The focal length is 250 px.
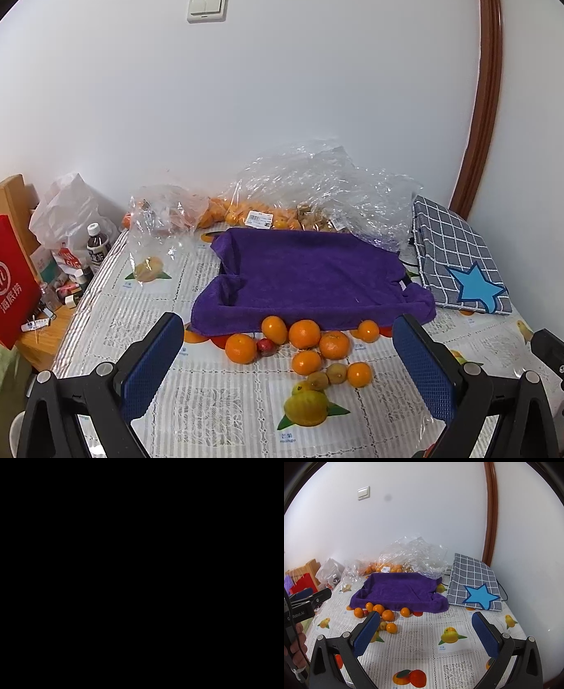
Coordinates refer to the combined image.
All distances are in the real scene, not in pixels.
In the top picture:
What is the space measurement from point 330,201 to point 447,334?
1.229 feet

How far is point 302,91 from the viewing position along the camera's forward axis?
0.539 m

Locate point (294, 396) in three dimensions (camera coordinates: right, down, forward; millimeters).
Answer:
(13, 198, 251)

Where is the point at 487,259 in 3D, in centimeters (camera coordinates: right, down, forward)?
(51.9, 6.8, 47.8)

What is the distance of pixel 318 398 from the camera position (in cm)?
24.9

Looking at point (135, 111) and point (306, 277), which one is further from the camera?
point (135, 111)

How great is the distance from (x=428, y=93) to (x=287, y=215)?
53.5 centimetres

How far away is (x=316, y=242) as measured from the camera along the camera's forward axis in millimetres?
512

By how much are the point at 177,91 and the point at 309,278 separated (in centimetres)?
51.7

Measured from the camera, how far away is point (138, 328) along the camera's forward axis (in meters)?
0.305

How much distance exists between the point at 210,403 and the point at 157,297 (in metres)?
0.199

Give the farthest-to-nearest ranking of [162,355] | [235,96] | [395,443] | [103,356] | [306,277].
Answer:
[235,96] > [306,277] > [103,356] > [395,443] > [162,355]

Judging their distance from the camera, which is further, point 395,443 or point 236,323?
point 236,323

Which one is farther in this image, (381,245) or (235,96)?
(235,96)

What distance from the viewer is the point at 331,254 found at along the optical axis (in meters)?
0.505

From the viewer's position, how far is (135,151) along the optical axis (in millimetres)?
559

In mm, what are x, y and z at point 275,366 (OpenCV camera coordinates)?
(-9, 175, 288)

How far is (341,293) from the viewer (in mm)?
411

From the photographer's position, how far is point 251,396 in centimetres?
24.7

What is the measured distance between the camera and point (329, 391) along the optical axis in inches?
10.23

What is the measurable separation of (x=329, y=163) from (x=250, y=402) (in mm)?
531

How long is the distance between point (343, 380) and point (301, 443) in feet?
0.321

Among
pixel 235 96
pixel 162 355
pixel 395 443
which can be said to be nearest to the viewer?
pixel 162 355
